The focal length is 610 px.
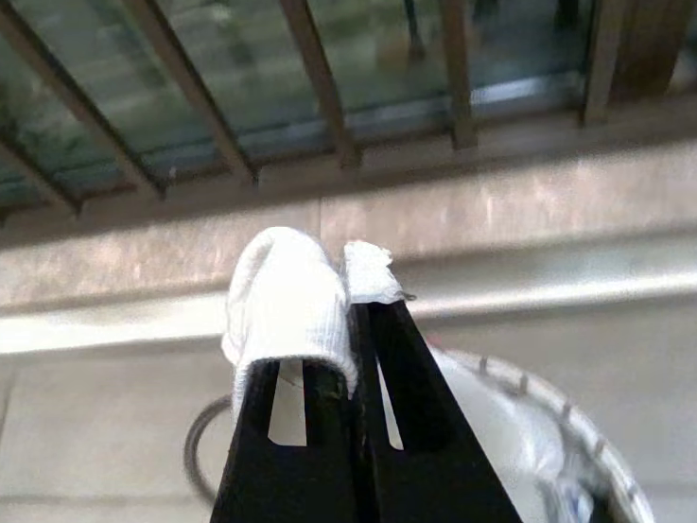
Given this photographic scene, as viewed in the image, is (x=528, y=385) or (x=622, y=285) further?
(x=622, y=285)

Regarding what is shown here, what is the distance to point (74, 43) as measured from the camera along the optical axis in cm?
58.1

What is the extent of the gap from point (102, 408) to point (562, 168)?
835 mm

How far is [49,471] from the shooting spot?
1012mm

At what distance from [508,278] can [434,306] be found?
4.89 inches

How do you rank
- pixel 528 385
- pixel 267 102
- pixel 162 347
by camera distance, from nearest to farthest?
pixel 528 385
pixel 267 102
pixel 162 347

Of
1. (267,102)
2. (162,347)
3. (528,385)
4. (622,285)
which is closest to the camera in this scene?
(528,385)

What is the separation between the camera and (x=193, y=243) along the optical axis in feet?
2.633

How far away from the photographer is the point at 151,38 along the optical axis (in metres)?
0.560

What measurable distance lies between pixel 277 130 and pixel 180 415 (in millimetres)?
539

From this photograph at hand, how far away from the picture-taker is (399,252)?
736 millimetres

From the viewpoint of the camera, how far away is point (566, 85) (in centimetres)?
71.2

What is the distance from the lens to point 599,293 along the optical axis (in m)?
0.856

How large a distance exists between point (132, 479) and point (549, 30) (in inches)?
34.56

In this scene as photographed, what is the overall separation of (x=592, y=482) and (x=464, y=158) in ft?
1.169

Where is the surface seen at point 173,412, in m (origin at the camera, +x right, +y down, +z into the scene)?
(-0.298, 0.258, 1.007)

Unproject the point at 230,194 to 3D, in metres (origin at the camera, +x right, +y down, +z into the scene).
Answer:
(-0.150, -0.084, 0.761)

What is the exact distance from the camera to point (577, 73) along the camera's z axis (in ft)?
2.308

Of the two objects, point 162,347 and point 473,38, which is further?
point 162,347

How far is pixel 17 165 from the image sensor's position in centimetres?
71.0

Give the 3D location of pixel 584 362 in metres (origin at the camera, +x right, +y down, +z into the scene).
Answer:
(0.328, 0.143, 0.892)

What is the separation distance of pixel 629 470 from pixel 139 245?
0.713 m
